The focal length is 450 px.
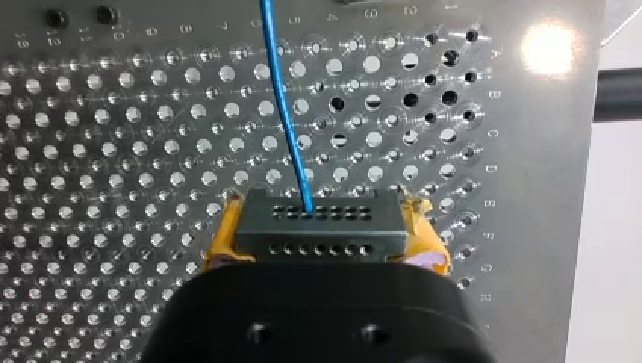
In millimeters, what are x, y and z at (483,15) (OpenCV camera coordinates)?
(86, -95, 245)

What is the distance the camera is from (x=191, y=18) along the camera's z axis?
0.825 ft

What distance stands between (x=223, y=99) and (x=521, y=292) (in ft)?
0.72

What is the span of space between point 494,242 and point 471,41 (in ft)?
0.40

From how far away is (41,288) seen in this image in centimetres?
32.1

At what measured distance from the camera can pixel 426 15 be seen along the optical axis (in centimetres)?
24.8

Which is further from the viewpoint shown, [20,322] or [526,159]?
[20,322]

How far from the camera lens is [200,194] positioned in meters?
0.29

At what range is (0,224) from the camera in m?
0.31

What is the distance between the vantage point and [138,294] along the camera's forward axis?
30.9 centimetres

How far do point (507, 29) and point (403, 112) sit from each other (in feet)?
0.23

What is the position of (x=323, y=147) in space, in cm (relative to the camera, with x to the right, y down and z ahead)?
(0.0, -2.8, 27.0)

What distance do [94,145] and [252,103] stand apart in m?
0.10

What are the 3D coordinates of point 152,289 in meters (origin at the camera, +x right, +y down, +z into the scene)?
(-0.115, 0.064, 0.308)

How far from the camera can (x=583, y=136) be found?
0.26m

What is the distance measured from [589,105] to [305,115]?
0.16 meters

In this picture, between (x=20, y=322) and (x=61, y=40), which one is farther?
(x=20, y=322)

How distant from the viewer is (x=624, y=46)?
0.27 meters

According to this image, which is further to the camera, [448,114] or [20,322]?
[20,322]

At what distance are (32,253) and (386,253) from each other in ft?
0.97

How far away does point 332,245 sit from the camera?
4.44 inches
